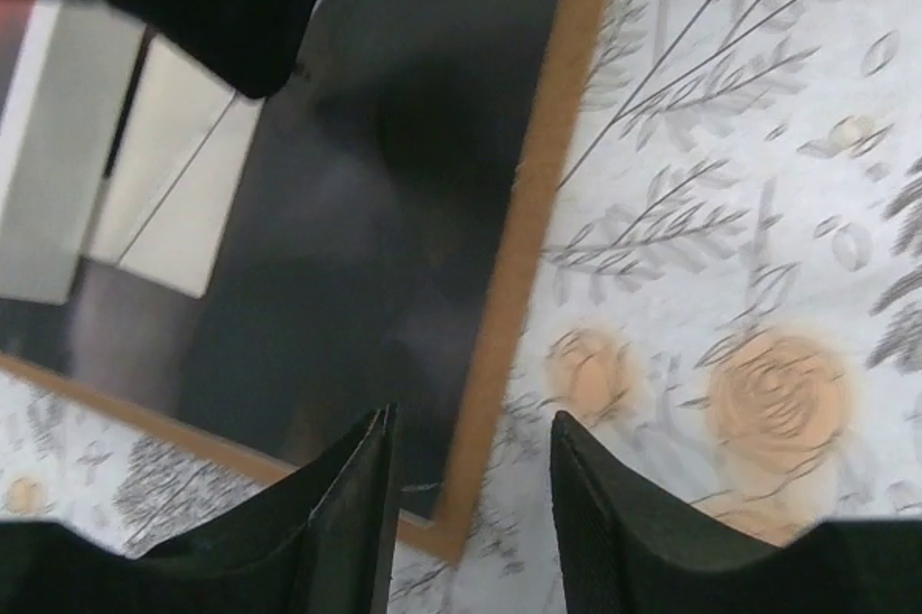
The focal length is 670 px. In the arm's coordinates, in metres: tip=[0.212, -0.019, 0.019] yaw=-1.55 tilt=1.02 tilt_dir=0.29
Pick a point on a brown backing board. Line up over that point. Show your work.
Brown backing board: pixel (440, 537)
Going straight down, the gripper lands at: (489, 417)
Error right in the image ≈ -0.014 m
Error up in the image ≈ -0.029 m
Image right, in the arm's axes = (cos(yaw), sin(yaw)) = (cos(-1.55), sin(-1.55)) = (0.021, -1.000)
Image up, in the arm's axes = (-sin(yaw), cos(yaw)) = (1.000, 0.021)
Move = error right × image right + error up × image up = -0.014 × (0.021, -1.000) + (-0.029) × (1.000, 0.021) = (-0.029, 0.013) m
Target = tip + move = (0.212, -0.019) + (-0.029, 0.013) = (0.183, -0.006) m
Distance to move = √((-0.029)² + 0.013²) = 0.032 m
Lined up already (within 0.02 m)? 0.032 ≥ 0.02, so no
